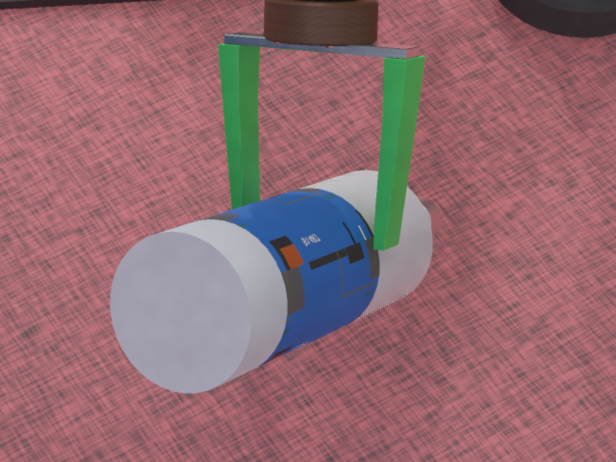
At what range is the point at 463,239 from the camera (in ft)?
4.284

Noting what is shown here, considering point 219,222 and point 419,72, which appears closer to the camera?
point 219,222

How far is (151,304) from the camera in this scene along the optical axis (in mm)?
1000

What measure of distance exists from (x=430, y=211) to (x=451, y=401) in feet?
0.419

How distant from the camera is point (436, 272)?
1.286 meters

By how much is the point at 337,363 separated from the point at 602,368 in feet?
0.580

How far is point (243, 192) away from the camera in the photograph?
1132mm

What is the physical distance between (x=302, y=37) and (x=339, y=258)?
0.422 ft

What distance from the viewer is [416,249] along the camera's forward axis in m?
1.152

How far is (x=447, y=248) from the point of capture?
1.300 metres

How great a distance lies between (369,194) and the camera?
3.722 feet

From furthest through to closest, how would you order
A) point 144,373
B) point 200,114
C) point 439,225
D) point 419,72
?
point 200,114
point 439,225
point 419,72
point 144,373

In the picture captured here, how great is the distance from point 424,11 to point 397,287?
0.365 metres

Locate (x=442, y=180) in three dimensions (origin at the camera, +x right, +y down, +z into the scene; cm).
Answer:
(9.6, -3.6, 133.8)

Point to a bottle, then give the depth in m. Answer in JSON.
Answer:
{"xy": [263, 280], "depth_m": 0.988}

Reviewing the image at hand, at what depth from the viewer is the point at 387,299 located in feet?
3.754

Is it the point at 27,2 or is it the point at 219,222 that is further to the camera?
the point at 27,2

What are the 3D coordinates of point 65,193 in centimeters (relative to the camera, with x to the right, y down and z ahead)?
(-17.1, -2.6, 131.6)
